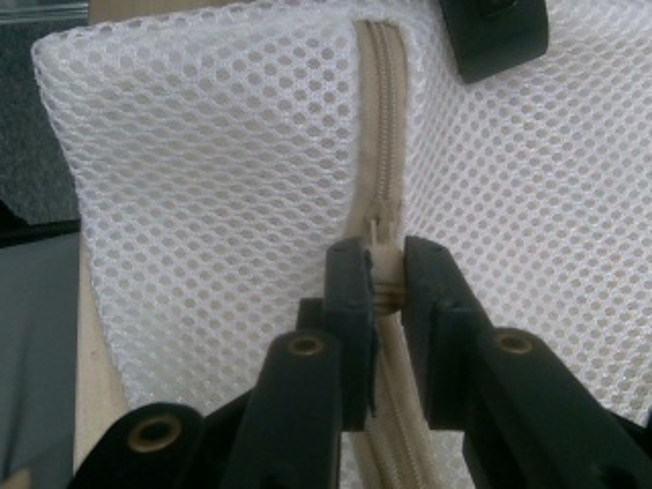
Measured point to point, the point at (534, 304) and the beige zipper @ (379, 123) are 7.1 centimeters apart.
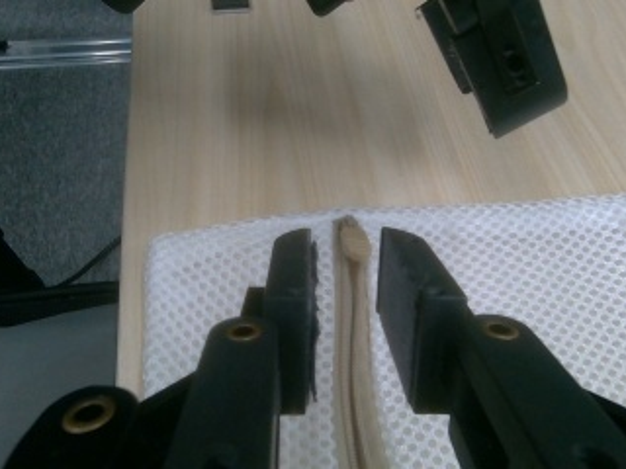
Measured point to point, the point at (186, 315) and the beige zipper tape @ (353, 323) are 5.8 centimeters apart.
